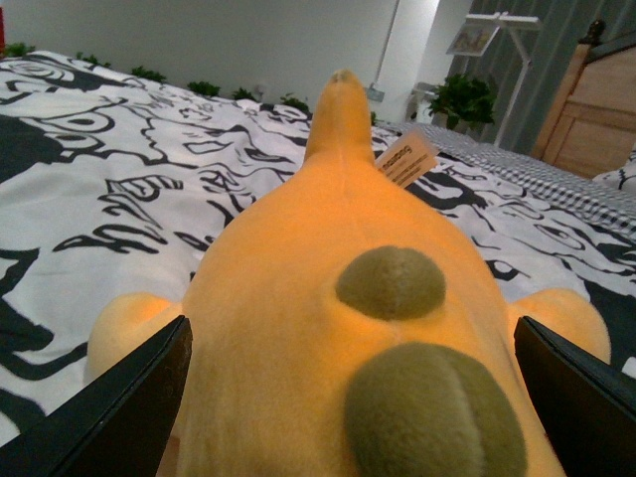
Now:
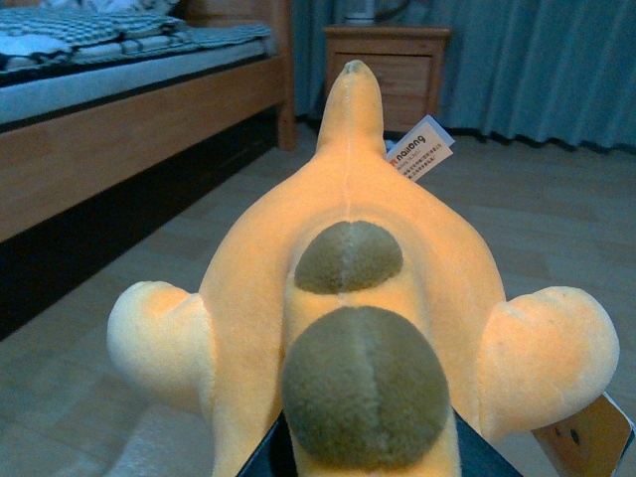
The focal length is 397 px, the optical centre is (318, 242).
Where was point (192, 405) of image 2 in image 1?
moved
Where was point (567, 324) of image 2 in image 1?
moved
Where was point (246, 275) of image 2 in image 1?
moved
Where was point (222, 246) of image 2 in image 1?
moved
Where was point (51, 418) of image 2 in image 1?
out of view
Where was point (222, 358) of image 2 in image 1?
moved
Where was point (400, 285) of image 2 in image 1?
moved
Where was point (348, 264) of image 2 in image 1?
moved
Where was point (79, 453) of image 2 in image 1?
out of view
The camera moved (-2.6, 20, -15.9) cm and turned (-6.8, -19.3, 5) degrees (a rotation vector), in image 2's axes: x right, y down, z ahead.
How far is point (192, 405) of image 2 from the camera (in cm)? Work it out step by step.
Same point in image 1: it moved, so can't triangulate
Estimated depth: about 12.7 cm
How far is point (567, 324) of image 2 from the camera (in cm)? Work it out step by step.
Same point in image 1: it moved, so can't triangulate
Estimated depth: about 12.2 cm
